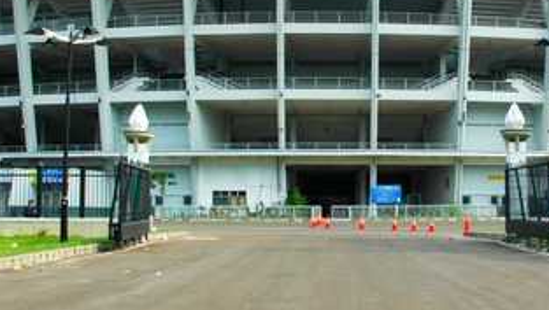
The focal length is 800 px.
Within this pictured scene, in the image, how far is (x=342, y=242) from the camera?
25.0 m

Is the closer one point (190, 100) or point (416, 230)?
point (416, 230)

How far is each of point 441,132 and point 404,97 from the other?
562 cm

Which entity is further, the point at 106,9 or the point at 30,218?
the point at 106,9

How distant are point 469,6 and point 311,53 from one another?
12.5 m

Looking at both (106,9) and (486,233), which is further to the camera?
(106,9)

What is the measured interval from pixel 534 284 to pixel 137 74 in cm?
4282

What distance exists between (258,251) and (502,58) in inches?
1461

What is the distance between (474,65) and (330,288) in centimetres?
4533

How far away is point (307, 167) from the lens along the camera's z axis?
55.7 metres

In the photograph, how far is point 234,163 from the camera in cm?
5166

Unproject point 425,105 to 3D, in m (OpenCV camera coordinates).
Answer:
(9.76, -3.17, 50.83)

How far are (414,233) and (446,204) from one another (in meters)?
18.2

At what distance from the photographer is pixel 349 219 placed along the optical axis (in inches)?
1826

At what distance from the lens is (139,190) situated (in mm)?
25039

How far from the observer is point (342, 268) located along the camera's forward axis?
15.1 meters

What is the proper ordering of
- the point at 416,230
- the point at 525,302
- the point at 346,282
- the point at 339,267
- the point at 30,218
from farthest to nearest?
the point at 416,230 → the point at 30,218 → the point at 339,267 → the point at 346,282 → the point at 525,302

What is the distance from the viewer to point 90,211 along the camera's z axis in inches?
1160

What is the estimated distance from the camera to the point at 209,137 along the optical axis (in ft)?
171

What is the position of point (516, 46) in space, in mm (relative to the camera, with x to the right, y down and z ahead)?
(15583, -7003, 50066)

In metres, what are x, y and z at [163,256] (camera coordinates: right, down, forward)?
(-2.63, 2.44, 19.54)

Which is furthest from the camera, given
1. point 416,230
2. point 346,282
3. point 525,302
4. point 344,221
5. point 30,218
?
point 344,221

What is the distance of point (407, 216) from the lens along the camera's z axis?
45.8 metres
